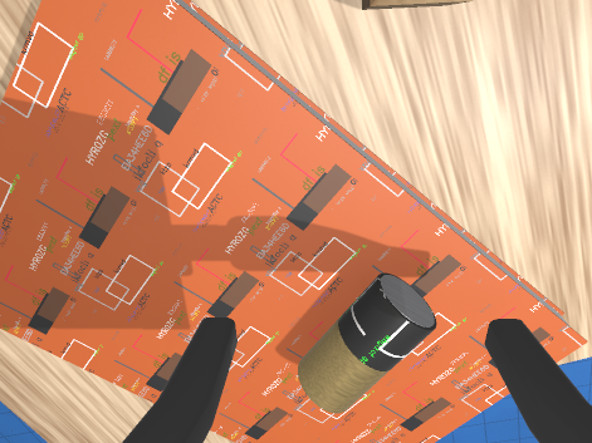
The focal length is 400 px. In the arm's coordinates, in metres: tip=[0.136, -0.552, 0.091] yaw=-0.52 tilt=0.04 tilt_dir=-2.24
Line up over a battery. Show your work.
Battery: pixel (365, 343)
Spot straight below the gripper: (354, 265)
Offset right in the image ≈ 0.003 m
Offset up in the image ≈ -0.016 m
Image right, in the arm's axes = (cos(yaw), sin(yaw)) = (cos(-0.52), sin(-0.52)) = (0.868, -0.497)
Image up, in the arm's axes = (-sin(yaw), cos(yaw)) = (0.497, 0.868)
Move = offset right * image right + offset up * image up = 0.003 * (0.868, -0.497) + (-0.016) * (0.497, 0.868) = (-0.005, -0.015) m
Target = tip + move = (0.136, -0.552) + (-0.005, -0.015) = (0.131, -0.567) m
Length of the move = sqrt((-0.005)^2 + (-0.015)^2) = 0.016 m
Lined up before moving (within 0.02 m)? 0.016 < 0.02, so yes
